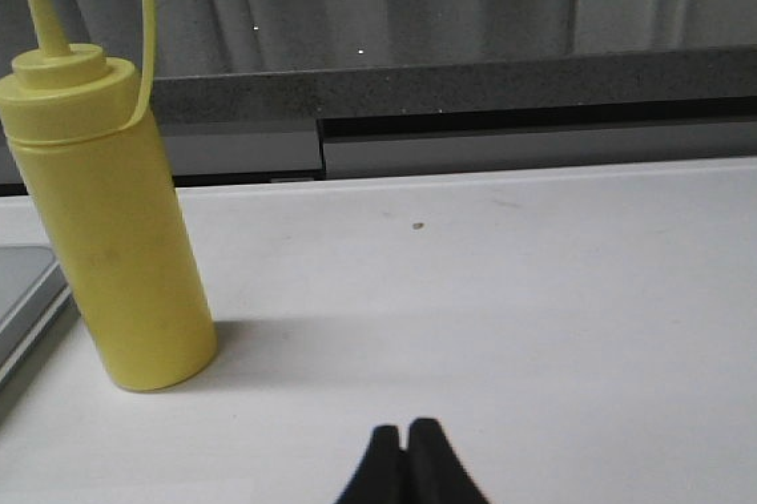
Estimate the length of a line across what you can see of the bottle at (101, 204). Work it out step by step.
True size ~ 17.3 cm
Opposite edges: (73, 44), (135, 390)
Size in the image = sqrt((135 - 73)**2 + (390 - 44)**2) = 352 px
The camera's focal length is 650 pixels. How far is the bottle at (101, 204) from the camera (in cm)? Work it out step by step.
Depth = focal length * true size / size in the image = 650 * 17.3 / 352 = 31.9 cm
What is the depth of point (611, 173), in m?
0.55
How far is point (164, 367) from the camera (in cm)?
35.0
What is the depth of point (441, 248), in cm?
46.9
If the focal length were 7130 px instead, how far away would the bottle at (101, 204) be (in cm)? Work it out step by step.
Depth = focal length * true size / size in the image = 7130 * 17.3 / 352 = 350.4 cm
